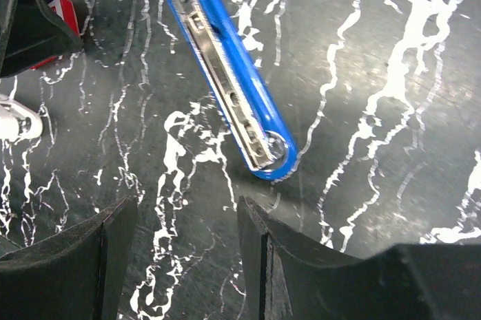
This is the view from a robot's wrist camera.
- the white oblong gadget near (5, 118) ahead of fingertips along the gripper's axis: 12.9cm.
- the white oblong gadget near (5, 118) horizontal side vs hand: Left.
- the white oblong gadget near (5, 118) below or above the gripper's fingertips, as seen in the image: Above.
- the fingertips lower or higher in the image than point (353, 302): Higher.
